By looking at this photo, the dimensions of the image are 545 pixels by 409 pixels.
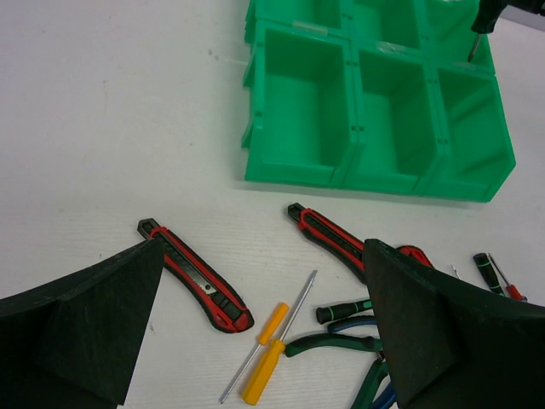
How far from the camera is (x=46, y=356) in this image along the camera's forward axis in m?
0.075

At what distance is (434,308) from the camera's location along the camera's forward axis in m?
0.082

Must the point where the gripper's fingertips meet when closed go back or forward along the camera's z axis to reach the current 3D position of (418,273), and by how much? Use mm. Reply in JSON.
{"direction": "back", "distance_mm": 51}

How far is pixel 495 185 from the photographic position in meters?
0.457

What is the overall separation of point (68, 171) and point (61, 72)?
0.393 ft

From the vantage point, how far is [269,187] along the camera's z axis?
410 millimetres

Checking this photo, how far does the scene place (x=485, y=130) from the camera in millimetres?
475

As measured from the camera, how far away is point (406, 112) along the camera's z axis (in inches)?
18.33

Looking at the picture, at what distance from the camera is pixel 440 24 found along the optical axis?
0.558m

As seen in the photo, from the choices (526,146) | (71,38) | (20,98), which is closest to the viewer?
(20,98)

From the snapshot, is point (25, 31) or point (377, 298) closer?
point (377, 298)

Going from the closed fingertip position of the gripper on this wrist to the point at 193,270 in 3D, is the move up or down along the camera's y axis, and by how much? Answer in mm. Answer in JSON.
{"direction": "down", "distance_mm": 47}

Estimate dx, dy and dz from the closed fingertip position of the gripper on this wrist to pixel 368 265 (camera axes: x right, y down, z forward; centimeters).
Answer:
(4.5, 0.7, -0.9)

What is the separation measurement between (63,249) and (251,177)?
0.205 meters

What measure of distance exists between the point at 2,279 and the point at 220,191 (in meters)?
0.225

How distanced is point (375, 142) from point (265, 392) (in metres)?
0.350

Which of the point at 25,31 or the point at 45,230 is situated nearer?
the point at 45,230

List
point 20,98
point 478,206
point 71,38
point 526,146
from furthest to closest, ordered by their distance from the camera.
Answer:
1. point 526,146
2. point 478,206
3. point 71,38
4. point 20,98

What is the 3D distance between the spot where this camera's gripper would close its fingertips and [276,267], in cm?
24.2

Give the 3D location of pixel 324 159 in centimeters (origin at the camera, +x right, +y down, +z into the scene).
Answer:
(6.3, -6.3, 42.9)

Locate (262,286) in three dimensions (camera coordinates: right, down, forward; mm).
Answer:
(-14, 87, 375)

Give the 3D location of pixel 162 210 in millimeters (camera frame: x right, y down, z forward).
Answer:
(-124, 2, 365)

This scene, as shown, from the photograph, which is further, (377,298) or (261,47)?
(261,47)

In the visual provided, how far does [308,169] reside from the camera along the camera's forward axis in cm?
38.2

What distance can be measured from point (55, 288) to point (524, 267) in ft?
1.973

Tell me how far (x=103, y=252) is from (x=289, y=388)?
24.2 cm

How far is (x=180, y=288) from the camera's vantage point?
1.148 ft
